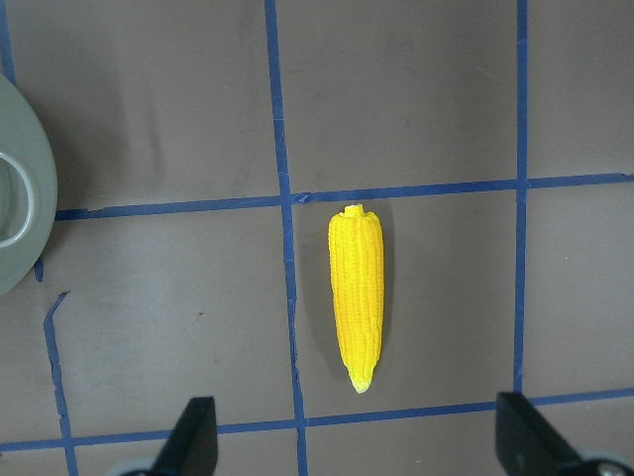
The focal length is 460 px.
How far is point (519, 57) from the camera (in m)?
0.443
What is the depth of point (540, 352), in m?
0.504
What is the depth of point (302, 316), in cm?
48.1
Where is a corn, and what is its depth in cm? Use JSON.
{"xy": [355, 237], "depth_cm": 42.4}
